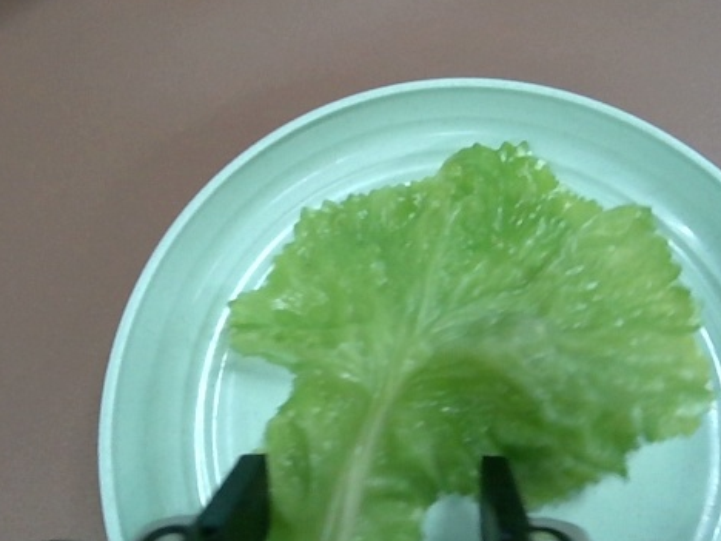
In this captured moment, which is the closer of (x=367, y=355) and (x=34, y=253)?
(x=367, y=355)

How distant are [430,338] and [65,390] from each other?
112 millimetres

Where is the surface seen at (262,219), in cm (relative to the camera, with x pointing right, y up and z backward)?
(-2.9, 1.5, -18.6)

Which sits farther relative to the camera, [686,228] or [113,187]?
[113,187]

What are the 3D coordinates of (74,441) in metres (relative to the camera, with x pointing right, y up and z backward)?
(-0.083, -0.050, -0.179)

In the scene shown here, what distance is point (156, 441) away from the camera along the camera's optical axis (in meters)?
0.156

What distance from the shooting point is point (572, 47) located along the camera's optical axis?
9.27 inches

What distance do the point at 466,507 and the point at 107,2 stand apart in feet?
0.779

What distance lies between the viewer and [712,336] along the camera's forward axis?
0.582 feet

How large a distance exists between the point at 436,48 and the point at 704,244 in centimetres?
12.5

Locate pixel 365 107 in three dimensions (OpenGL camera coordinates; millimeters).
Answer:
(2, 52, -192)

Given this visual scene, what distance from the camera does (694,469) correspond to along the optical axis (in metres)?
0.161

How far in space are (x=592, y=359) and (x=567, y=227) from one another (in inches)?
1.62

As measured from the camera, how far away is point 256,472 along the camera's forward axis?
15.1 cm

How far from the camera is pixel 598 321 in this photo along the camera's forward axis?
159mm

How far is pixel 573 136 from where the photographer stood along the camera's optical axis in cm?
19.6

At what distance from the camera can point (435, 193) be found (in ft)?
0.600

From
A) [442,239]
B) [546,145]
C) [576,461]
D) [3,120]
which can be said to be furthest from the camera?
[3,120]

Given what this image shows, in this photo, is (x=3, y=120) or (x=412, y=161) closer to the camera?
(x=412, y=161)

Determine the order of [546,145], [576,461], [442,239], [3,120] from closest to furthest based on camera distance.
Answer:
[576,461] < [442,239] < [546,145] < [3,120]

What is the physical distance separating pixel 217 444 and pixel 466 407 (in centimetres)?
6.7

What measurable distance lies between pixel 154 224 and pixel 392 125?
0.087 metres

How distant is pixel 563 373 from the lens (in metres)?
0.153
